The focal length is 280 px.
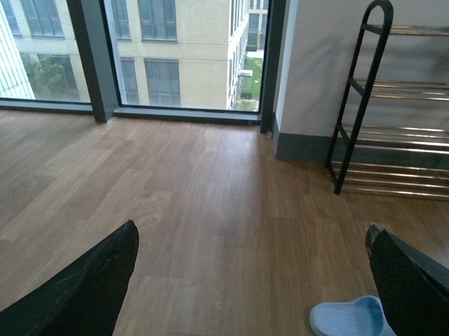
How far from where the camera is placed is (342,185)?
94.5 centimetres

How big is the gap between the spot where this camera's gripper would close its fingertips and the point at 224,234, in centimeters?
70.1

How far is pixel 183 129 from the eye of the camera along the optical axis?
4.650ft

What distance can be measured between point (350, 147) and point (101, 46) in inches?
50.85

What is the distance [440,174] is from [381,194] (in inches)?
12.82

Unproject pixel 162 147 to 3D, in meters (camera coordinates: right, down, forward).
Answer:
(-0.275, -0.109, 1.249)

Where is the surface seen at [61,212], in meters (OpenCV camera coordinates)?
(-0.509, 0.127, 0.864)

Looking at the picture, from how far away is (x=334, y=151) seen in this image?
1.136 meters

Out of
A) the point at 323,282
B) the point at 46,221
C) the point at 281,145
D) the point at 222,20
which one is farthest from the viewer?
the point at 222,20

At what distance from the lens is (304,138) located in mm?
1134

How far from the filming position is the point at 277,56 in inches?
48.57

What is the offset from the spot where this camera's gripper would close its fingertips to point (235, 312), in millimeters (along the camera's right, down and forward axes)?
(15, 279, 492)

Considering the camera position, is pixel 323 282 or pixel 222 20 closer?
pixel 323 282

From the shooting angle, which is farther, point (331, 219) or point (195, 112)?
point (195, 112)

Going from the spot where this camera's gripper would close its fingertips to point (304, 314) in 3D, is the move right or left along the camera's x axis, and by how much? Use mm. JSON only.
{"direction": "right", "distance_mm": 161}

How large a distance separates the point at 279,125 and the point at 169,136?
1.717 feet

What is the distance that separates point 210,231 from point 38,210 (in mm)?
551

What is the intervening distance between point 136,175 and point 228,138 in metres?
0.488

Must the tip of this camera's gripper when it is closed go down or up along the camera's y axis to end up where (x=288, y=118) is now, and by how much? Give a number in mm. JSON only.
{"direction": "up", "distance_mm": 235}

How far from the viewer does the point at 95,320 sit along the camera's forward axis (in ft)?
0.241

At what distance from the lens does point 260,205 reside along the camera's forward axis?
0.895m

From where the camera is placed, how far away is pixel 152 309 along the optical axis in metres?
0.598

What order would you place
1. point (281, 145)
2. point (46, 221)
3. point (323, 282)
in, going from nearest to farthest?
point (323, 282), point (46, 221), point (281, 145)

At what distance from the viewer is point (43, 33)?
1.590 meters

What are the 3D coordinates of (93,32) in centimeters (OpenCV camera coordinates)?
(-63.9, -68.0, 135.2)

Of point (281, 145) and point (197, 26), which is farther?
point (197, 26)

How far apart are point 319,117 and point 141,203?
0.731 m
